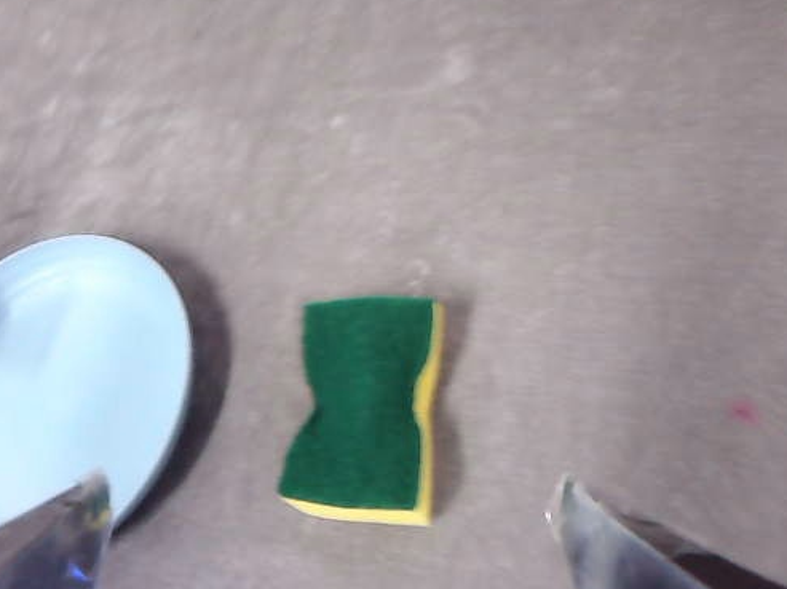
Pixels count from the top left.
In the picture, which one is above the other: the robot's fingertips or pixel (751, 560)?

In the picture, the robot's fingertips are above pixel (751, 560).

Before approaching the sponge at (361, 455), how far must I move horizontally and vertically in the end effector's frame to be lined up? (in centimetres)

Move the gripper 1.1 centimetres to the right and 8.0 centimetres down.

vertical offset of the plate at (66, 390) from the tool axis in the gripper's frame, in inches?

The TCP, moving up or down in the gripper frame to center on the plate at (66, 390), needs to go 3.9 inches down.

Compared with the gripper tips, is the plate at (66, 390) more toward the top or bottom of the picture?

The plate at (66, 390) is nearer the top of the picture than the gripper tips.

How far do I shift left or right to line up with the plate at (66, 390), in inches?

Around 6.2 inches to the left.

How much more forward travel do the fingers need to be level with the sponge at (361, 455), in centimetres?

It's 16.0 centimetres.

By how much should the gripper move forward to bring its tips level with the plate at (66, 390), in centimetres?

Roughly 27.4 centimetres ahead of the tips.

